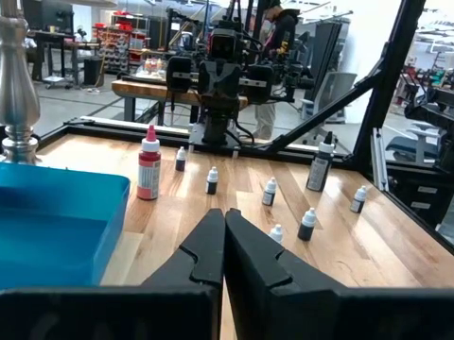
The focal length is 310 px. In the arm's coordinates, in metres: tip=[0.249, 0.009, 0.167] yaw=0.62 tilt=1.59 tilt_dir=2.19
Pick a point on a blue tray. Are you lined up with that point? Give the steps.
Blue tray: at (6, 226)
Where the gripper would land if it went straight down: below the image
Gap right in the image: about -0.249 m
Gap up in the image: about 0.259 m
Image right, in the arm's axes = (cos(yaw), sin(yaw)) = (cos(0.62), sin(0.62)) = (0.814, 0.581)
Image up, in the arm's axes = (-sin(yaw), cos(yaw)) = (-0.581, 0.814)
Move = gap right * image right + gap up * image up = -0.249 * (0.814, 0.581) + 0.259 * (-0.581, 0.814) = (-0.353, 0.066) m
Target = tip + move = (0.249, 0.009) + (-0.353, 0.066) = (-0.104, 0.075) m
Distance to move = sqrt((-0.353)^2 + 0.066^2) = 0.359 m
Lined up (within 0.02 m)? 0.359 >= 0.02, so no
